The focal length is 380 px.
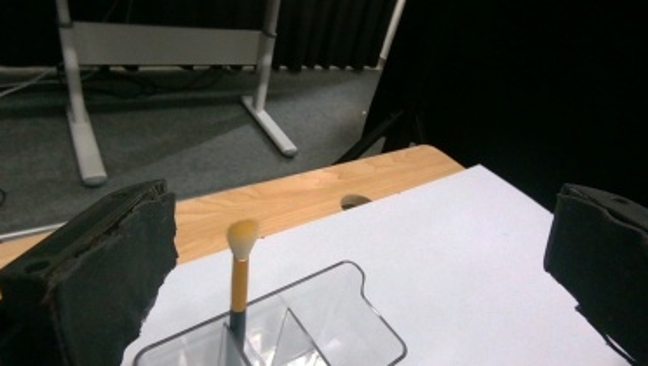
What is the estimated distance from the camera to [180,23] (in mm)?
1713

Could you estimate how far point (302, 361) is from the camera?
0.204 meters

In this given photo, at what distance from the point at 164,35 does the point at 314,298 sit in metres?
1.510

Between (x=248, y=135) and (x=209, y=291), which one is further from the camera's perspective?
(x=248, y=135)

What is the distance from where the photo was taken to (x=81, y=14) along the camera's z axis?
146.3cm

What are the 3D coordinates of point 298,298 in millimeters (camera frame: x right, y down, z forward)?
(-14, 65, 212)

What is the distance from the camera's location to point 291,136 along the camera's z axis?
70.17 inches

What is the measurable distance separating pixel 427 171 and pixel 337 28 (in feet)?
6.500

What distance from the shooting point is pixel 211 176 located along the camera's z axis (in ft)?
4.686

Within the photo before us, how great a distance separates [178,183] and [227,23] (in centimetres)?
93.0

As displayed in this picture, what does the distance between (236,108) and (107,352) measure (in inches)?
74.60

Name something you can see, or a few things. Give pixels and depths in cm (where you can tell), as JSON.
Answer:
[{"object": "brush", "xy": [237, 281], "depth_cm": 16.1}, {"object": "clear organizer", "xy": [303, 338]}]

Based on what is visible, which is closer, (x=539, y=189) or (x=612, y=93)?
(x=612, y=93)

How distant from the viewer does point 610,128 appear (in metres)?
1.028

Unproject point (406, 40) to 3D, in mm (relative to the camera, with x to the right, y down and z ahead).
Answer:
(299, -513, 1361)

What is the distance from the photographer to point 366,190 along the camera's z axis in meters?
0.511

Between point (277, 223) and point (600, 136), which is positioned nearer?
point (277, 223)

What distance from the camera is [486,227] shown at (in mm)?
473
